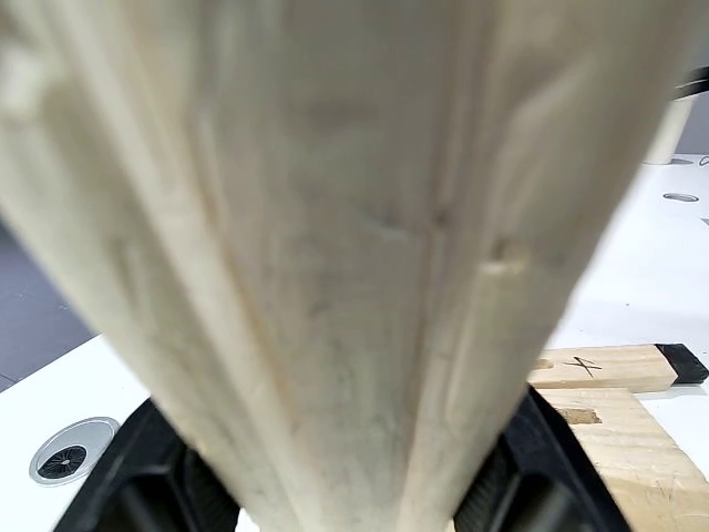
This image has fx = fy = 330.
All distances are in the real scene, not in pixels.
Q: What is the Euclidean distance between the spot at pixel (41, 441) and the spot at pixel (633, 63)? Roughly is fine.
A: 37 centimetres
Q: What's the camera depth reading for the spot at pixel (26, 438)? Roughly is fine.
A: 25 centimetres
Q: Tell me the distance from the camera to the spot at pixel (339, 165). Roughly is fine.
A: 4 centimetres
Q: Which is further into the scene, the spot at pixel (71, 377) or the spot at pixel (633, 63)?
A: the spot at pixel (71, 377)
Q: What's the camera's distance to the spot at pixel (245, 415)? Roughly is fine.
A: 6 centimetres
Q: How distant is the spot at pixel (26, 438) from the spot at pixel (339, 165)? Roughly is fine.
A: 36 centimetres
